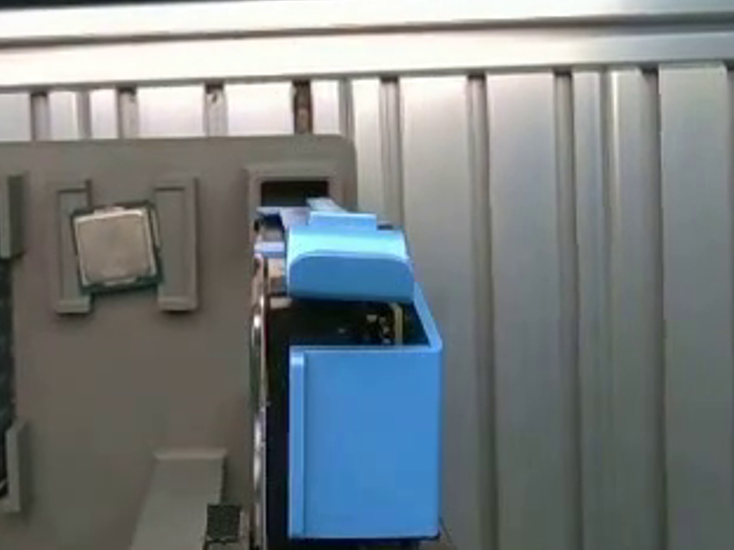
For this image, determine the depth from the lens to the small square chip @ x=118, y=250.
Around 40.6 cm.
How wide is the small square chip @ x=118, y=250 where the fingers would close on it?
It measures about 3.6 cm.
